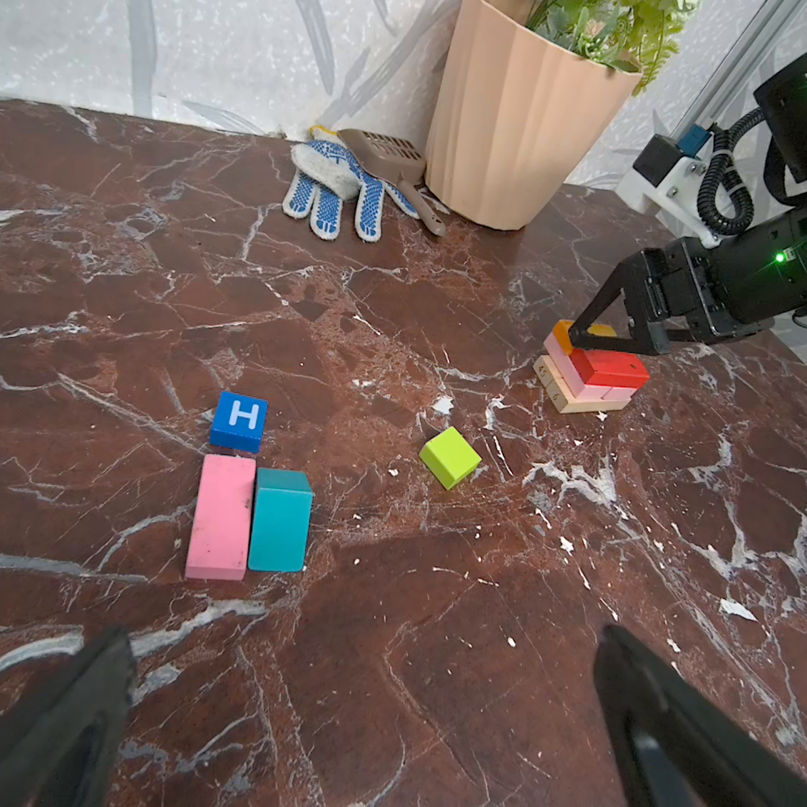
Give the lateral move that would center the gripper on the lime green block near (450, 458). In millimeters, please. A rough figure will do. Write numbers in words. right: sixty-one millimetres
Give the lateral move that would center the gripper on the pink block near (217, 555). In millimeters, please. A rough figure will do. Write numbers in words. left: seventy-two millimetres
Give the lateral move that would center the gripper on the blue cube near (241, 413). In millimeters, please. A rough figure will do. Write numbers in words. left: seventy-three millimetres
Give the lateral move that would center the gripper on the teal block near (284, 493). In millimeters, please. A rough figure will do. Write numbers in words. left: forty-one millimetres
The teal block near (284, 493): still ahead of the fingertips after they advance 60 millimetres in the direction they face? yes
